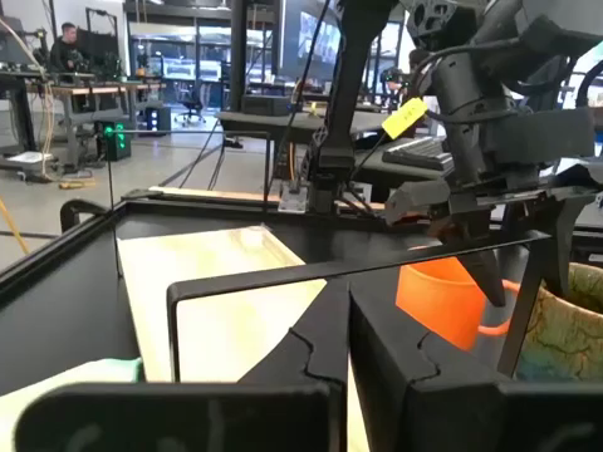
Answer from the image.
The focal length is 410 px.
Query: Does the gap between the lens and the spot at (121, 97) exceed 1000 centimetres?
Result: no
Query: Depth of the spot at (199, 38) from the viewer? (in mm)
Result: Roughly 4573 millimetres from the viewpoint.
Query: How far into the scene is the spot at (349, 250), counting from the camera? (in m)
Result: That's 0.666 metres.
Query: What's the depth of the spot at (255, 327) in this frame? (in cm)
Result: It's about 37.0 centimetres away.
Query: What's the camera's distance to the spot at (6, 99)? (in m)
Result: Depth: 3.766 metres.
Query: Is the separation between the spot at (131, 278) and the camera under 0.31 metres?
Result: no
